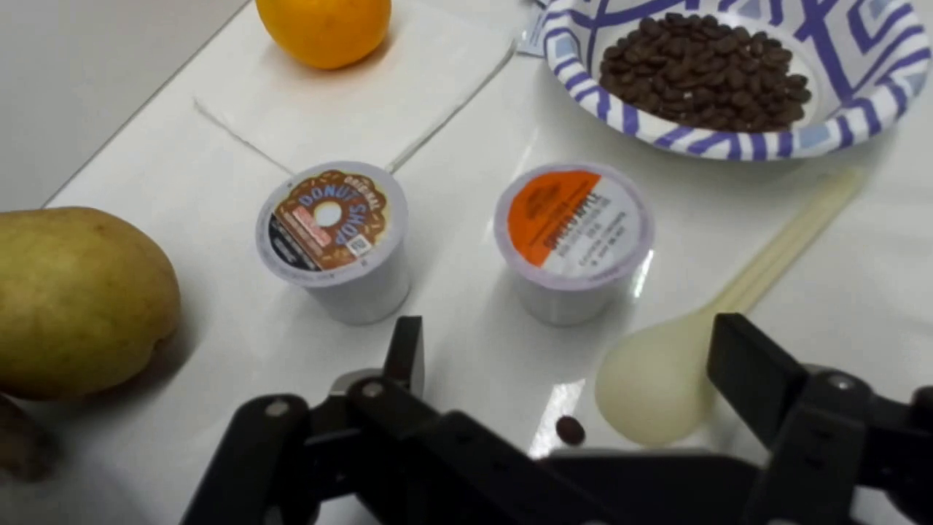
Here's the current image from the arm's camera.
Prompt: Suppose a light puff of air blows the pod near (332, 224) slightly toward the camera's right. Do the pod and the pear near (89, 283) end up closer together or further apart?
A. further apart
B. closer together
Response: A

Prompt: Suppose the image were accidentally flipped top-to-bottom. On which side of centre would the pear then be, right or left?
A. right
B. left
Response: B

